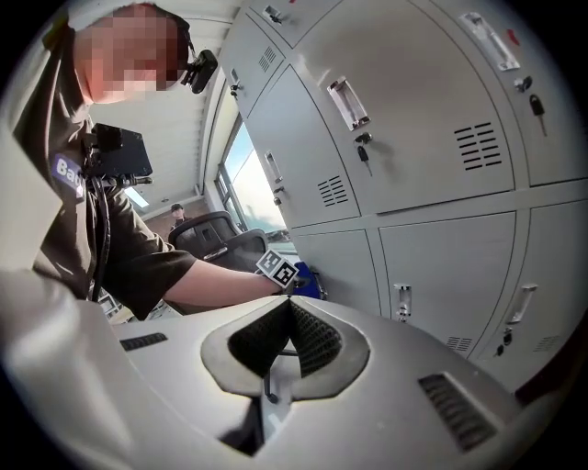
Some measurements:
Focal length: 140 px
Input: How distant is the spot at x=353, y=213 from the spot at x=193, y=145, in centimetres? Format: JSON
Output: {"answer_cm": 316.3}
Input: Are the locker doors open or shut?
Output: shut
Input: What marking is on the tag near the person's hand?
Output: black and white square markers
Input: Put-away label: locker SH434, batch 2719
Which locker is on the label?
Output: SH434
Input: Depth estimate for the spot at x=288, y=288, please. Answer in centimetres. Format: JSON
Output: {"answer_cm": 39.5}
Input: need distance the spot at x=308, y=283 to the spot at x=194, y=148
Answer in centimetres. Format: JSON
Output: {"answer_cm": 321.1}
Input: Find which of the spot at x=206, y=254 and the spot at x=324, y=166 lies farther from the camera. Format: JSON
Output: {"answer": "spot at x=206, y=254"}
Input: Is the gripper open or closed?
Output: partly open, with the tips together
